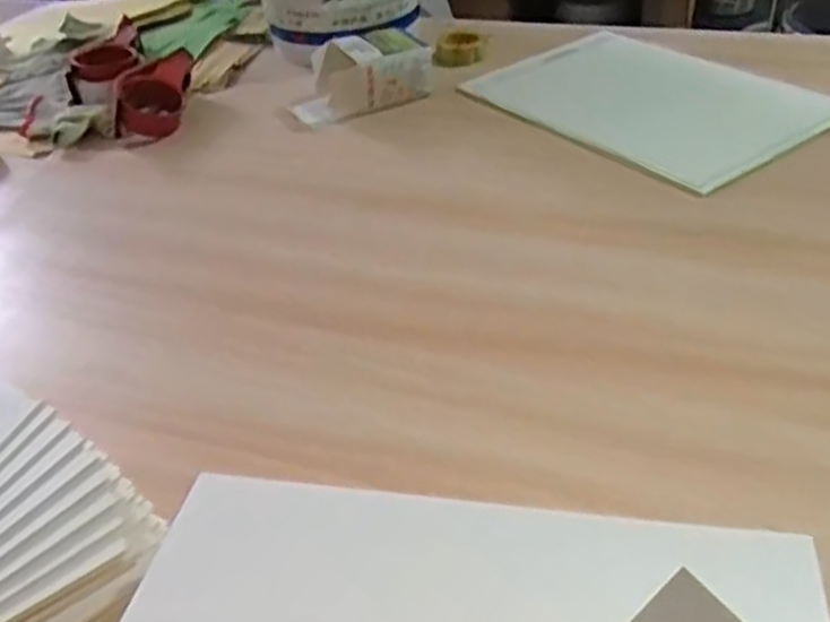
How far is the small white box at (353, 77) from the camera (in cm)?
101.0
